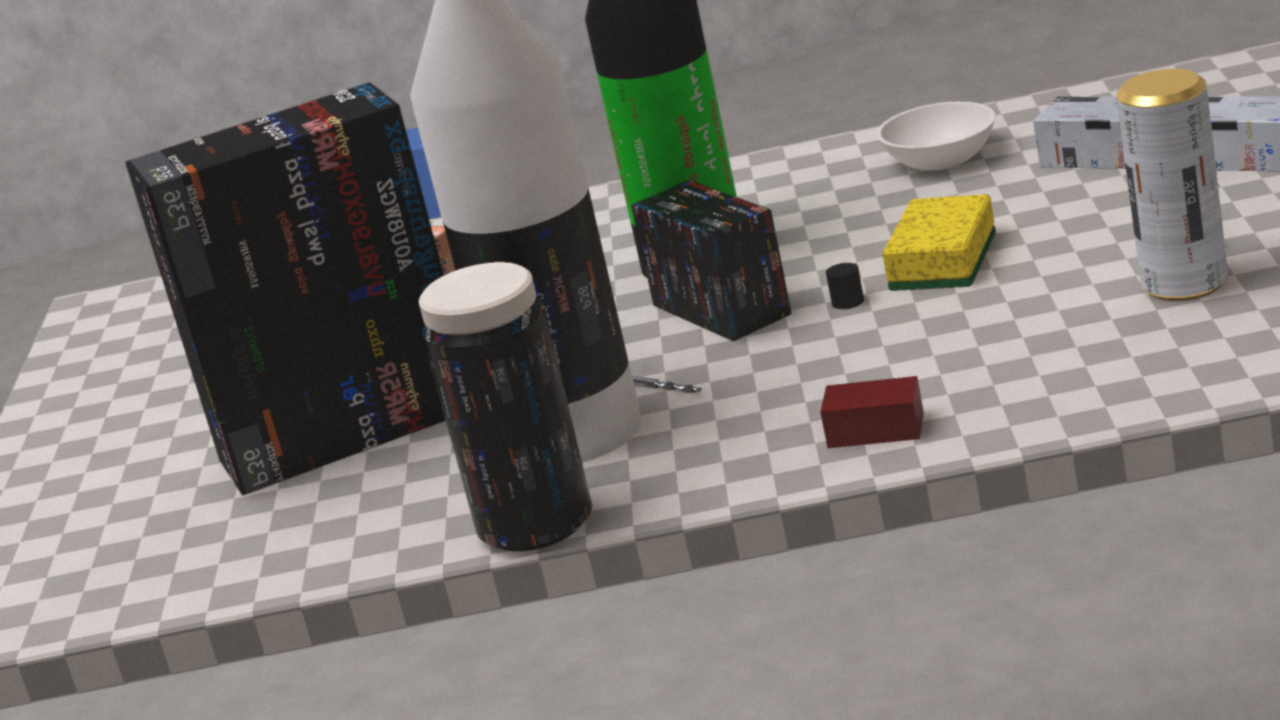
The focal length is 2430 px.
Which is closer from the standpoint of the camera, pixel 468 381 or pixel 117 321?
pixel 468 381

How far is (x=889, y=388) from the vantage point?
4.604 ft

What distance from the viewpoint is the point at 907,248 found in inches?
61.70

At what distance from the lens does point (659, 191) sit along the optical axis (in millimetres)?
1638

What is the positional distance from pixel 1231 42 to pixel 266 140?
2.712m

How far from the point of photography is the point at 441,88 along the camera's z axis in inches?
53.71

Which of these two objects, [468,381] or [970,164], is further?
[970,164]

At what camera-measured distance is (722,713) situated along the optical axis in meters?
2.448

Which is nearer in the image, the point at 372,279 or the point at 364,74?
the point at 372,279

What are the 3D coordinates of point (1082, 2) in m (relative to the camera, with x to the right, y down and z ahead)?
(0.765, -0.618, 4.197)

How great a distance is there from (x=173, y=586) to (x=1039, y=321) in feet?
1.797

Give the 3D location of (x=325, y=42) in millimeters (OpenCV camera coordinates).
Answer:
(-530, -535, 4090)

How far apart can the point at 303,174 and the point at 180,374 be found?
0.302 meters

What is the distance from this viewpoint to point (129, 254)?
4042 mm

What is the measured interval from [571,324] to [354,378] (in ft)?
0.552

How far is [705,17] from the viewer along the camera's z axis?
4.222m

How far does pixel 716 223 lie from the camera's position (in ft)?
5.075
